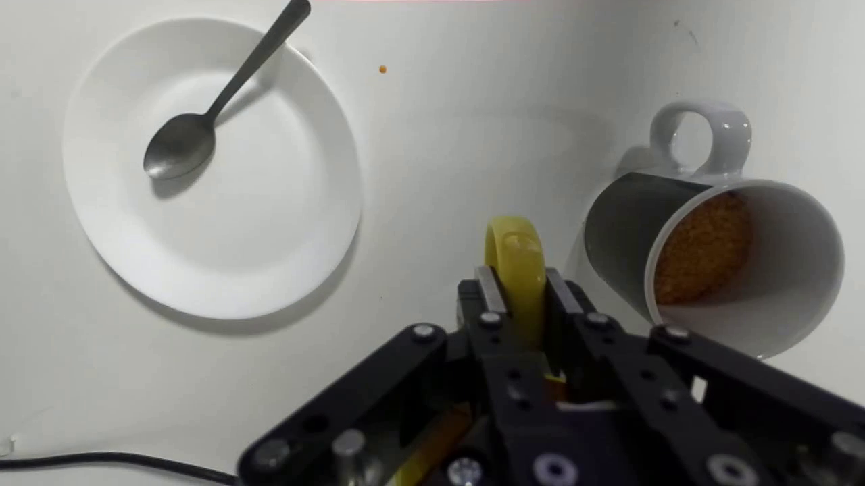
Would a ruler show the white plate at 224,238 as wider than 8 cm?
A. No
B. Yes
B
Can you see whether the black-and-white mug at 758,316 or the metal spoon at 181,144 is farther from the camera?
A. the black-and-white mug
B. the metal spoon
B
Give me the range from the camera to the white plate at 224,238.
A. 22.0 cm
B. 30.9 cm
B
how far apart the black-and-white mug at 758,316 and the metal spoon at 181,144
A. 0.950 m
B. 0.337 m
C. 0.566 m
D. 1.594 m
B
